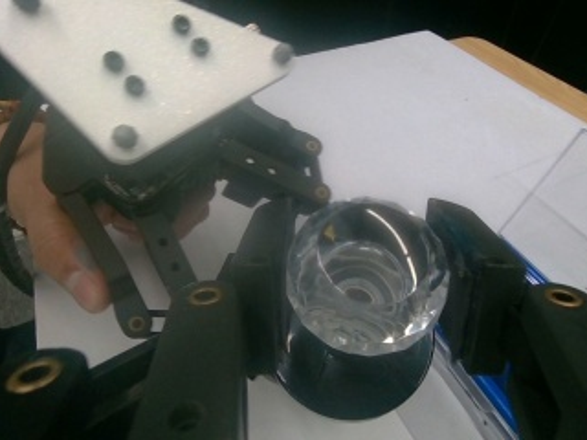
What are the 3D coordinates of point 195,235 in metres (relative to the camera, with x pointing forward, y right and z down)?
(0.285, -0.068, 0.011)

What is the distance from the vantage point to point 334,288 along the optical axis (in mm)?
86

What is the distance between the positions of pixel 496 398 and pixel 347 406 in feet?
0.449

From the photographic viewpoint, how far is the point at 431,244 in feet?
0.289

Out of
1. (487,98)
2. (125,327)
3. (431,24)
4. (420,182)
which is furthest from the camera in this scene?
(431,24)

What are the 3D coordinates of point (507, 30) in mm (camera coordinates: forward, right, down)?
(1248, 703, -626)

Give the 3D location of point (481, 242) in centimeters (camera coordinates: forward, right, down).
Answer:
(8.0, 3.9, 0.5)

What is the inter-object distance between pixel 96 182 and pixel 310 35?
115.9 cm

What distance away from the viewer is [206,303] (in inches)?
2.77

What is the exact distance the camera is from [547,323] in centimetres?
5.9

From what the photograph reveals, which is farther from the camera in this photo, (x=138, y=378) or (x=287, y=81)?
(x=287, y=81)

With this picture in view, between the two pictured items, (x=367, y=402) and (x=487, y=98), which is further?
(x=487, y=98)

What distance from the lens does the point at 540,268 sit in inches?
10.16

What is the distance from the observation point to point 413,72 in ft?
1.477

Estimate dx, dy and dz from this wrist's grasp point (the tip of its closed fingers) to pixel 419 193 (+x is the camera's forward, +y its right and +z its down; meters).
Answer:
(0.200, 0.082, -0.028)

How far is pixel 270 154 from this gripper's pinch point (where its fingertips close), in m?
0.084

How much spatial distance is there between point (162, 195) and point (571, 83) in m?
1.539

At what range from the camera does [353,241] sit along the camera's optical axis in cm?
9.3

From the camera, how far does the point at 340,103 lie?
15.92 inches

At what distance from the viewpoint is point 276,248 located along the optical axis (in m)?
0.084

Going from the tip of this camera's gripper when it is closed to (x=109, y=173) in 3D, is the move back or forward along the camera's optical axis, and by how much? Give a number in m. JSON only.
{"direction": "forward", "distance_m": 0.032}

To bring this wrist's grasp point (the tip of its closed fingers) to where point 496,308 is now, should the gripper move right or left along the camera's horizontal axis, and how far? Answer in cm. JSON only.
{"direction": "right", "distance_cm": 2.1}

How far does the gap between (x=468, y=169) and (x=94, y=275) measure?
29.4 cm

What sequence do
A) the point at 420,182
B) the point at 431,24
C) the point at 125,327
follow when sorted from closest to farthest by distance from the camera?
the point at 125,327 → the point at 420,182 → the point at 431,24

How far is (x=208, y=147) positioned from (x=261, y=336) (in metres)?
0.097

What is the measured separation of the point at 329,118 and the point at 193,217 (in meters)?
0.223
